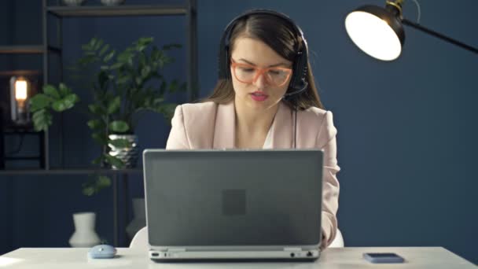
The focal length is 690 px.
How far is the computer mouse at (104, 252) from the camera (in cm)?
167.5
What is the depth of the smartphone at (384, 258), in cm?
160.0
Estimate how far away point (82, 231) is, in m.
3.393
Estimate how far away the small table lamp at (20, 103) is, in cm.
343.9
